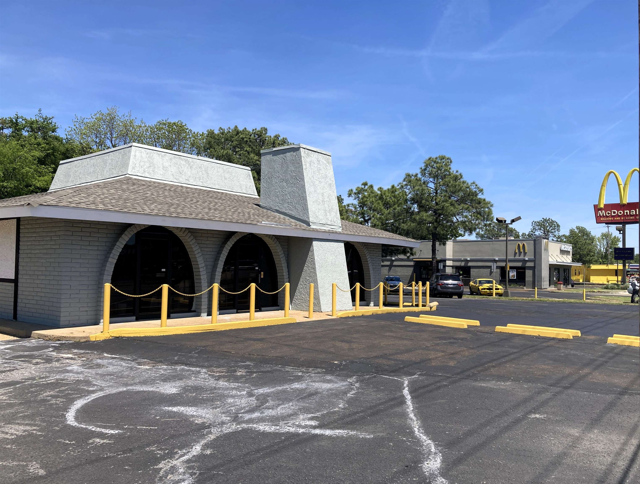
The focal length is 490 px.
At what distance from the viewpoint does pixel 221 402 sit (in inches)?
261

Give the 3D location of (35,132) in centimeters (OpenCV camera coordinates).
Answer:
(-2697, -1039, 4684)

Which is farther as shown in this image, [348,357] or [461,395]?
[348,357]

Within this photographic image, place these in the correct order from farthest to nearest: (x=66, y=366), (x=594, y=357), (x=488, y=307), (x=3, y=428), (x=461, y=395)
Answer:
(x=488, y=307)
(x=594, y=357)
(x=66, y=366)
(x=461, y=395)
(x=3, y=428)

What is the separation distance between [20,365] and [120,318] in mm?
5446

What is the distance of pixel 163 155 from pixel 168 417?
15229 mm

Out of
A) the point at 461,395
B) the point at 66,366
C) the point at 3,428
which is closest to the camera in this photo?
the point at 3,428

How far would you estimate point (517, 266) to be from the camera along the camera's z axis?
55.1 meters

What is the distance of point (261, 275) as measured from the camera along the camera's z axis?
18469 mm

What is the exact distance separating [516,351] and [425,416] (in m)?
5.69

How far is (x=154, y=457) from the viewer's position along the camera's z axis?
472 centimetres

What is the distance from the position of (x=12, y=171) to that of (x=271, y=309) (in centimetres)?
2622

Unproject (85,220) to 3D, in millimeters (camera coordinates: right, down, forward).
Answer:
(-5728, -536, 12094)

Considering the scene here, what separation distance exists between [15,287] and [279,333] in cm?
764

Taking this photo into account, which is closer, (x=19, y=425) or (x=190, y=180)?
(x=19, y=425)

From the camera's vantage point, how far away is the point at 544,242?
2119 inches

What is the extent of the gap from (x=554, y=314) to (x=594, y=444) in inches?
709

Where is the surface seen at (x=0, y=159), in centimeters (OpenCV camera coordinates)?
(-2197, -568, 3400)

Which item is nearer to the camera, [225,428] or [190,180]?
[225,428]

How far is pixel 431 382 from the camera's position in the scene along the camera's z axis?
26.1 feet

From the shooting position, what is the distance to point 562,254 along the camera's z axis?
2392 inches

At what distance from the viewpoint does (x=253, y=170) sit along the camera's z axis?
53812 millimetres

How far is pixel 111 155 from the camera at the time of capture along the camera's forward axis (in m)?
19.6
